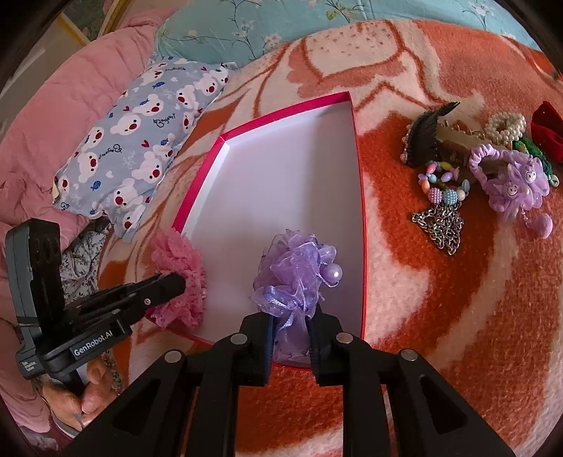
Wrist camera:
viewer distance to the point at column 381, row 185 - 0.175 meters
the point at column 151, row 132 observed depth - 0.370 meters
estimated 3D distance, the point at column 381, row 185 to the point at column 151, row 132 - 0.471 meters
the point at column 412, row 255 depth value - 0.141 meters
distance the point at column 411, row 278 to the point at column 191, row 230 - 0.247 meters
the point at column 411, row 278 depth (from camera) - 0.133 meters
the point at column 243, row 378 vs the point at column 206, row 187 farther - the point at column 206, row 187
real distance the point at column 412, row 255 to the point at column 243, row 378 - 0.137 meters
